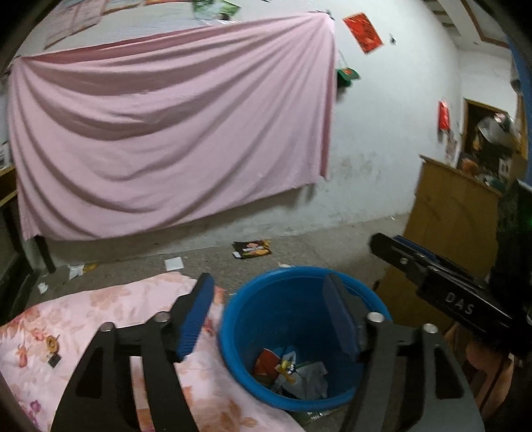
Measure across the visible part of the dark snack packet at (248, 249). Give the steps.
Real size ≈ 22.0 cm
Endpoints: (232, 251), (269, 248)
Size in pixels = √((269 − 232)² + (251 − 248)²) = 37 px
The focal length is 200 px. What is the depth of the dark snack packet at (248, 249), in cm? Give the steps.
Distance from the camera = focal length × real size / size in pixels = 200 × 22.0 / 37 = 118.9 cm
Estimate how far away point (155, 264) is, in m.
0.983
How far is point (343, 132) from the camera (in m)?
1.161
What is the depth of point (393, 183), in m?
1.596
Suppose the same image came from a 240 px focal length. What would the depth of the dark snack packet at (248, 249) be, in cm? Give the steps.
Distance from the camera = focal length × real size / size in pixels = 240 × 22.0 / 37 = 142.7 cm
